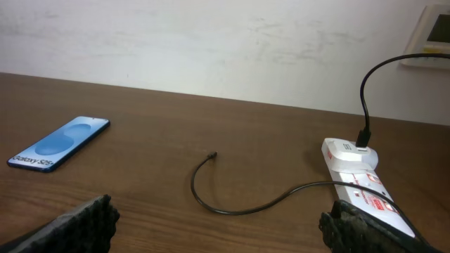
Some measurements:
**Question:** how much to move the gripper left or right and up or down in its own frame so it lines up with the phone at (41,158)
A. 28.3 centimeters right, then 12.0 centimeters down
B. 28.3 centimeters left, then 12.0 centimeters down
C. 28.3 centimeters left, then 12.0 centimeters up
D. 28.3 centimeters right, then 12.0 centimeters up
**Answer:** B. 28.3 centimeters left, then 12.0 centimeters down

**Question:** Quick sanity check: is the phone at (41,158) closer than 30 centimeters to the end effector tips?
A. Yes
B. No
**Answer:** B. No

